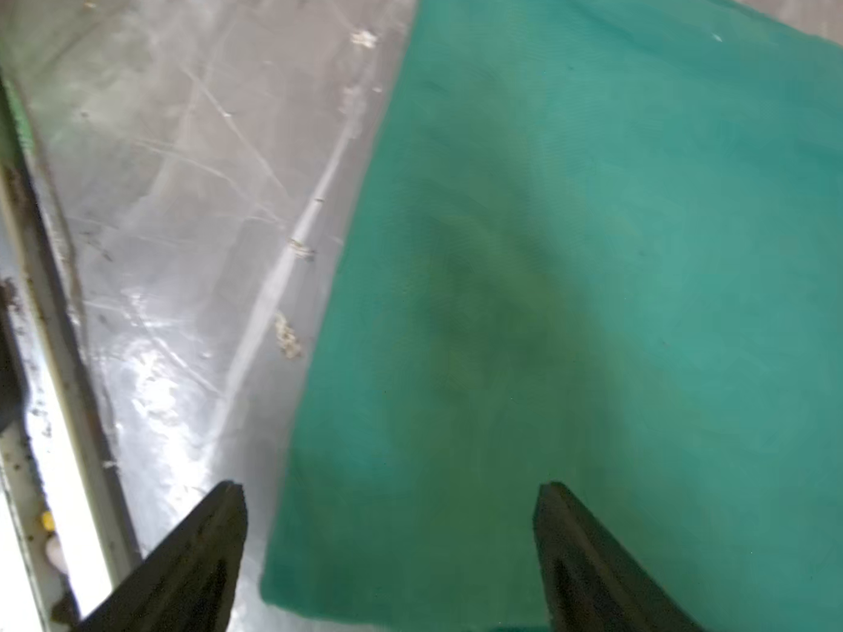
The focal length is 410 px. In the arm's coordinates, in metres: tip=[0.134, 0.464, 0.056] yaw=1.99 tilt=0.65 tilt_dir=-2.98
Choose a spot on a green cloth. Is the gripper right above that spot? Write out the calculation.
Green cloth: at (640, 305)
Spot straight below the gripper: (354, 453)
Gap right in the image ≈ 0.106 m
Gap up in the image ≈ 0.048 m
Image right, in the arm's axes = (cos(yaw), sin(yaw)) = (cos(1.99), sin(1.99)) = (-0.407, 0.913)
Image up, in the arm's axes = (-sin(yaw), cos(yaw)) = (-0.913, -0.407)
Move = gap right × image right + gap up × image up = 0.106 × (-0.407, 0.913) + 0.048 × (-0.913, -0.407) = (-0.087, 0.077) m
New position = tip + move = (0.134, 0.464) + (-0.087, 0.077) = (0.047, 0.541) m
Length of the move = √((-0.087)² + 0.077²) = 0.116 m
Lined up (within 0.02 m)? 0.116 ≥ 0.02, so no
